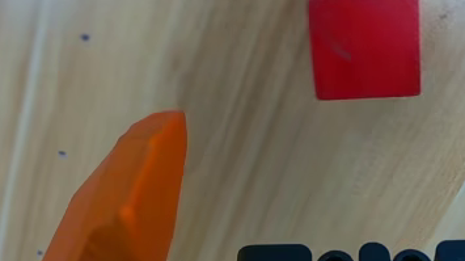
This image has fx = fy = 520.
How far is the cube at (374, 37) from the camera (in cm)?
18.6
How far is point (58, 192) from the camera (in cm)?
28.0
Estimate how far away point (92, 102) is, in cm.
25.9
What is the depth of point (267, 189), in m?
0.260
